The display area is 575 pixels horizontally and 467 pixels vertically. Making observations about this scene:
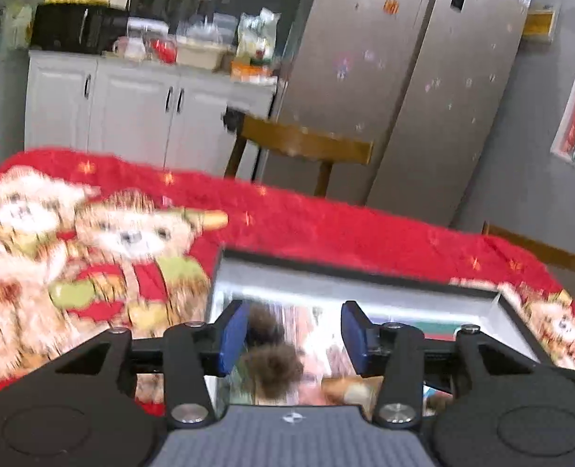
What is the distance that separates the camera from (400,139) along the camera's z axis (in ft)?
4.406

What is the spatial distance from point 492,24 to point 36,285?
165.4 centimetres

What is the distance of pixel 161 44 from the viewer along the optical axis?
61.42 inches

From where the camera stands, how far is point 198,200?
1.440ft

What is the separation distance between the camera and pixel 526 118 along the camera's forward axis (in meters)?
1.196

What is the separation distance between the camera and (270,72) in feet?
5.431

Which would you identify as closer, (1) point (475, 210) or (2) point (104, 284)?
(2) point (104, 284)

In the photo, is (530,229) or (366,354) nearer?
(366,354)

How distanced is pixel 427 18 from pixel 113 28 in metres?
1.530

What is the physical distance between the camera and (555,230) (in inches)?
39.86

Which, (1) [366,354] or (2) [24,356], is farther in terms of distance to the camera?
(2) [24,356]

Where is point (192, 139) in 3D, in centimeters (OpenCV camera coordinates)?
(-46.1, -45.7, 162.8)

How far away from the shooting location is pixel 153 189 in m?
0.427

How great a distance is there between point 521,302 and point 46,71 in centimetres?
207.5

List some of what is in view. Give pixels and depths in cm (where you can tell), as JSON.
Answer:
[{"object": "red cloth", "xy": [59, 260], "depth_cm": 26.6}, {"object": "brown furry clip", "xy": [271, 364]}, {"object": "wooden chair", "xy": [304, 148], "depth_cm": 101.5}, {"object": "fridge", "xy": [398, 73], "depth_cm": 121.2}]

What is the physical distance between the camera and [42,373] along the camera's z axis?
62 mm

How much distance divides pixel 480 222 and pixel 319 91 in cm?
91.1

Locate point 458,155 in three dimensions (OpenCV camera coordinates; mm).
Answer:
(749, -340, 1392)
